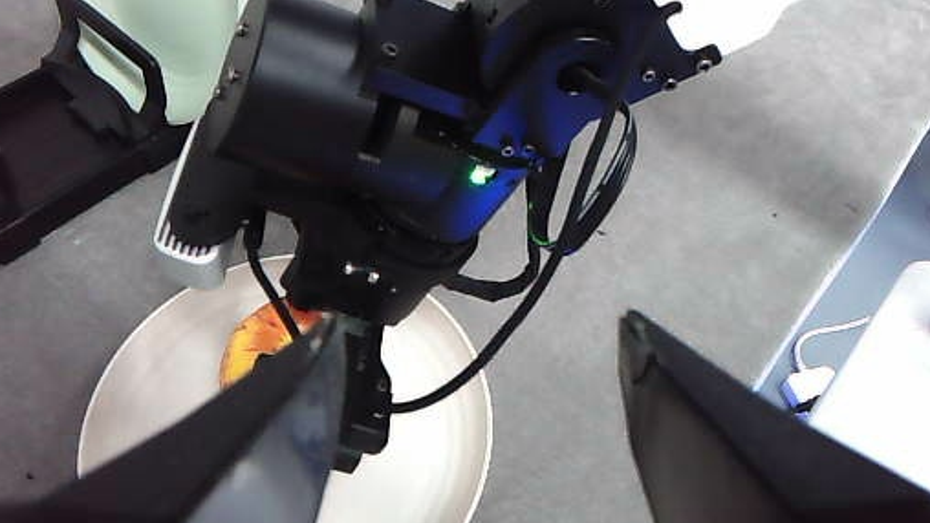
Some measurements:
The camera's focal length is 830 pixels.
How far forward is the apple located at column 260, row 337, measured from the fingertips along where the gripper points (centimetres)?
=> 26.2
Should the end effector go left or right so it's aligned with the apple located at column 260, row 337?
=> left
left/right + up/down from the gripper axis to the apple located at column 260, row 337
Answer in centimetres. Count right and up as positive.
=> [-11.5, -16.1]
